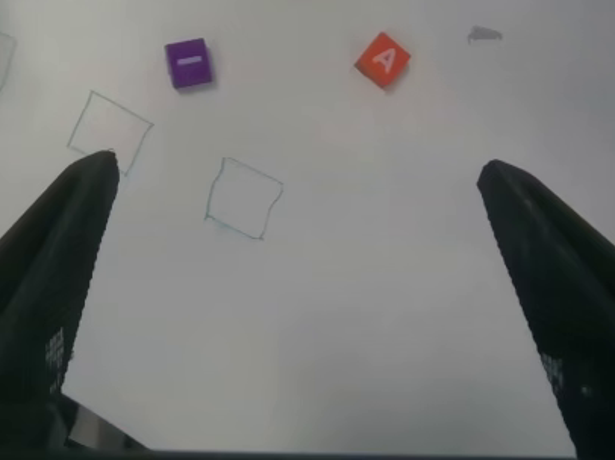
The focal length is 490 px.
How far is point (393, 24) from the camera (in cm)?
38.9
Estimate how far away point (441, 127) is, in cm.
39.0
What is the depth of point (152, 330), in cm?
36.6
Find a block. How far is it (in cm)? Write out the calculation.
Pixel: (382, 61)
Endpoints: (370, 77), (396, 44)
Size in the image = sqrt((396 - 370)^2 + (77 - 44)^2) = 42 px
True size ≈ 3.2 cm
Depth = focal length * true size / size in the image = 490 * 3.2 / 42 = 37.3 cm
